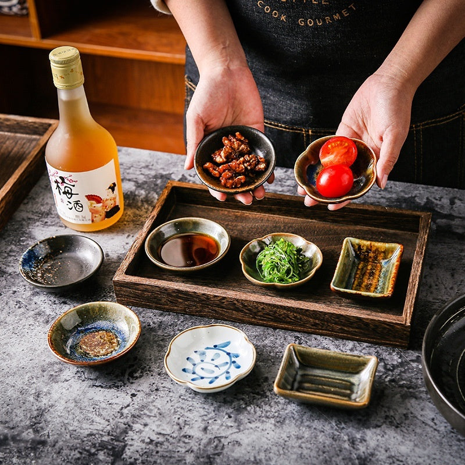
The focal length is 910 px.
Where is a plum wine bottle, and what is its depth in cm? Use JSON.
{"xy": [82, 154], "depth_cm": 98.6}
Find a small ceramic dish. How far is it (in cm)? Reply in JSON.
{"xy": [325, 376], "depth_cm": 84.2}
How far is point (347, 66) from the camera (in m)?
1.099
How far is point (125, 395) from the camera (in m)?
0.841
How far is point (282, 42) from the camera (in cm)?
109.4
